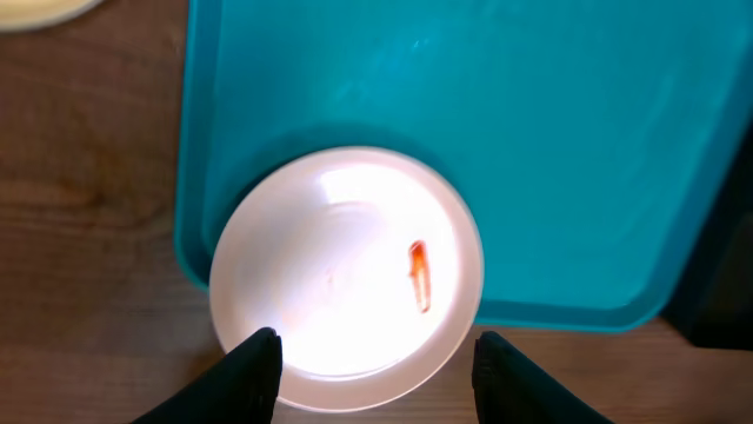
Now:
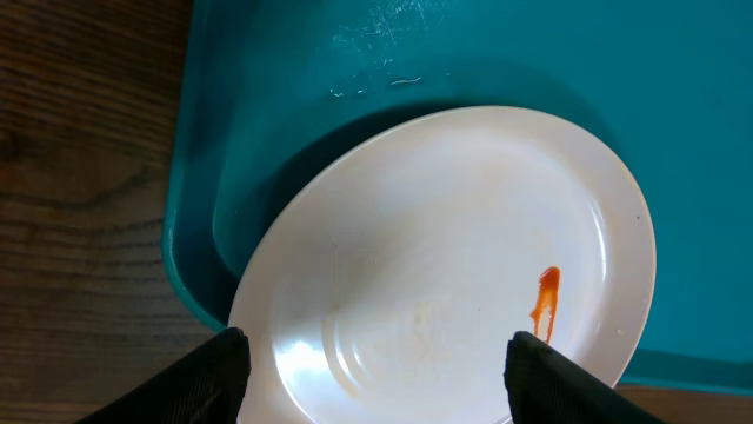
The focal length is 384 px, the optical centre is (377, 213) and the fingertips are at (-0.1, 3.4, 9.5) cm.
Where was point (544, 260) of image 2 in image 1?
[411, 238]
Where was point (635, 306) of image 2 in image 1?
[474, 266]
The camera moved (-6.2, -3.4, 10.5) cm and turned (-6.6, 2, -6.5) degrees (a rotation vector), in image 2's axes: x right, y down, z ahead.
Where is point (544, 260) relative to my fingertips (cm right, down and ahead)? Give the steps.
Same point in image 1: (411, 238)
Lens distortion: small
With the camera's turn undone = (411, 238) rotated by (6.6, -2, 6.5) degrees = (397, 197)
Disparity in x = 397 − 544 = -147 px
Pixels from centre = 397 − 377 = 20 px
Depth = (focal length × move right − pixels from centre × move ahead) / disparity = (384 × (-6.2) − 20 × 10.5) / (-147) = (-2380.8 − 210) / (-147) = -2590.8 / (-147) = 17.6 cm
Right of the camera = (x − centre x) × depth / focal length = (544 − 377) × 17.6 / 384 = 7.7 cm
Down from the camera = (y − centre y) × depth / focal length = (260 − 213) × 17.6 / 384 = 2.2 cm
Offset = (right, down, depth) − fingertips = (7.7, 2.2, 17.6) − (-0.1, 3.4, 9.5) = (7.8, -1.2, 8.1) cm
Between the fingers? no
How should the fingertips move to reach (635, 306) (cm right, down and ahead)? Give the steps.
Same point in image 1: (474, 266)
Lens distortion: small
With the camera's turn undone = (474, 266) rotated by (6.6, -2, 6.5) degrees = (455, 231)
Disparity in x = 455 − 635 = -180 px
Pixels from centre = 455 − 377 = 78 px
Depth = (focal length × move right − pixels from centre × move ahead) / disparity = (384 × (-6.2) − 78 × 10.5) / (-180) = (-2380.8 − 819) / (-180) = -3199.8 / (-180) = 17.8 cm
Right of the camera ≈ 12.1 cm
Down from the camera ≈ 4.4 cm
Offset = (right, down, depth) − fingertips = (12.1, 4.4, 17.8) − (-0.1, 3.4, 9.5) = (12.2, 1.0, 8.3) cm
Between the fingers? no
